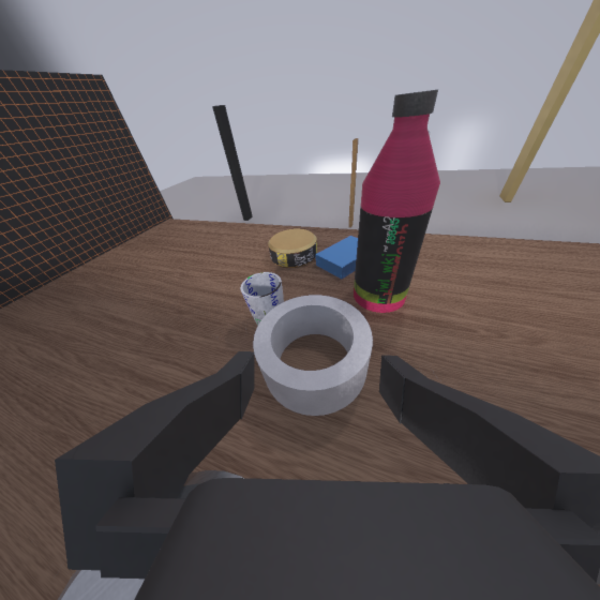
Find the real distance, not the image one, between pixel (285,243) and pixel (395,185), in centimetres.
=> 21
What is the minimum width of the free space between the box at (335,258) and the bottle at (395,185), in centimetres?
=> 3
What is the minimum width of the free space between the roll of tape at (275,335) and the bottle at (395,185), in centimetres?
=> 5
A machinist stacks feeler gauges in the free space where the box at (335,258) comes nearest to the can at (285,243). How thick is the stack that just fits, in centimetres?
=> 1
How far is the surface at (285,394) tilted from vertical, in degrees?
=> 0
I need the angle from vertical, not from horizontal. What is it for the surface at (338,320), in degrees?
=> 0
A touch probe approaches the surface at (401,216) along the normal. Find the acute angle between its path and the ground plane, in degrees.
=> 1
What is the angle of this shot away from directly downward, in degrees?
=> 48
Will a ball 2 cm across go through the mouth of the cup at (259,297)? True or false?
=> true
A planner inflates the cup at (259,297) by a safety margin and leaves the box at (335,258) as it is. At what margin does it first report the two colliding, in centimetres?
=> 11
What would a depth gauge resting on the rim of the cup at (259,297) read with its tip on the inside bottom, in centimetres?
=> 6
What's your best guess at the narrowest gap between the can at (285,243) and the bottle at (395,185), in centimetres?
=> 10
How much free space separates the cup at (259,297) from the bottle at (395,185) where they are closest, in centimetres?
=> 9
